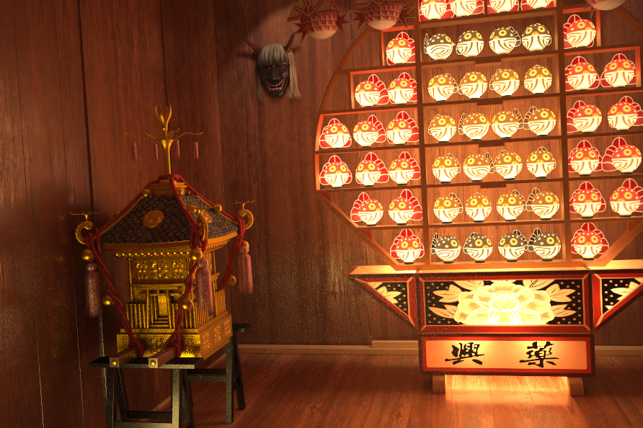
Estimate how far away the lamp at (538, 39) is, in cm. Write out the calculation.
Edge pixels: (521, 38), (551, 38)
Physical size ~ 15.8 cm
Size in the image = 551 - 521 = 30 px
Focal length ~ 640 px
Depth = focal length * physical size / size in the image = 640 * 15.8 / 30 = 337.1 cm
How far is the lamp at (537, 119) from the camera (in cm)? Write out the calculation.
Edge pixels: (523, 120), (556, 120)
Physical size ~ 17.4 cm
Size in the image = 556 - 523 = 33 px
Depth = focal length * physical size / size in the image = 640 * 17.4 / 33 = 337.5 cm
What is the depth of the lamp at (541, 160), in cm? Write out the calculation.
Edge pixels: (530, 173), (550, 153)
Physical size ~ 14.9 cm
Size in the image = sqrt((550 - 530)**2 + (173 - 153)**2) = 28 px
Depth = focal length * physical size / size in the image = 640 * 14.9 / 28 = 340.6 cm
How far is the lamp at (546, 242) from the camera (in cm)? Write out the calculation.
Edge pixels: (531, 234), (558, 253)
Physical size ~ 17.4 cm
Size in the image = sqrt((558 - 531)**2 + (253 - 234)**2) = 33 px
Depth = focal length * physical size / size in the image = 640 * 17.4 / 33 = 337.5 cm
